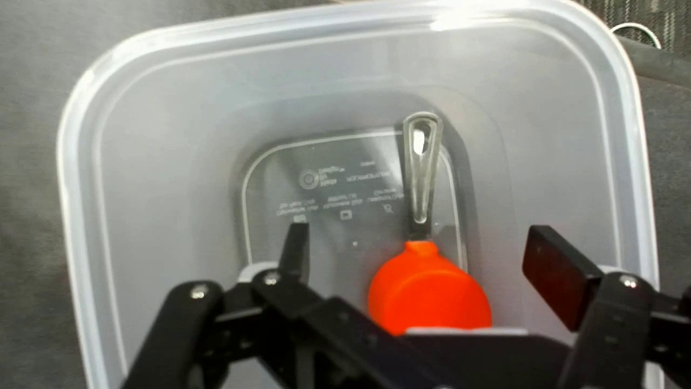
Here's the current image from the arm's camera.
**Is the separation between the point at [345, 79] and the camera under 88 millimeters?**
Nope

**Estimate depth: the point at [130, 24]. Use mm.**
It's 199 millimeters away.

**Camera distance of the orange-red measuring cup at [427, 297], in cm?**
Around 18.4 centimeters.

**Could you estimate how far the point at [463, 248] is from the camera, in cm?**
The camera is 21.3 centimeters from the point at [463, 248].

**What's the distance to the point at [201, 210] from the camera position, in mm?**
Maybe 206 millimeters.

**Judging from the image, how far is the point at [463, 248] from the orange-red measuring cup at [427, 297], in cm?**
Roughly 4.3 centimeters in a straight line.

